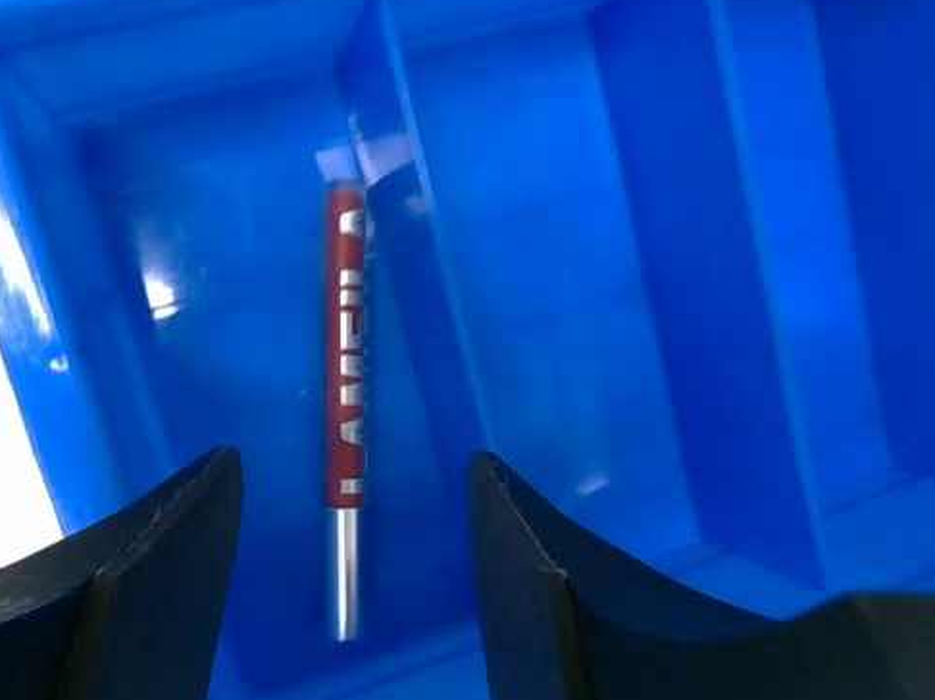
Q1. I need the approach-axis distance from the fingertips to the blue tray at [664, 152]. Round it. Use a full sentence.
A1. Depth-wise, along the approach, the blue tray at [664, 152] lies in front of the fingers by 0.11 m.

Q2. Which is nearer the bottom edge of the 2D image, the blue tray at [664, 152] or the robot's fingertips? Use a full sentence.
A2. The robot's fingertips are nearer the bottom of the 2D image than the blue tray at [664, 152].

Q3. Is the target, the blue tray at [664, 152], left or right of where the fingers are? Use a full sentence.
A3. With respect to the fingers, the blue tray at [664, 152] is located on the right.

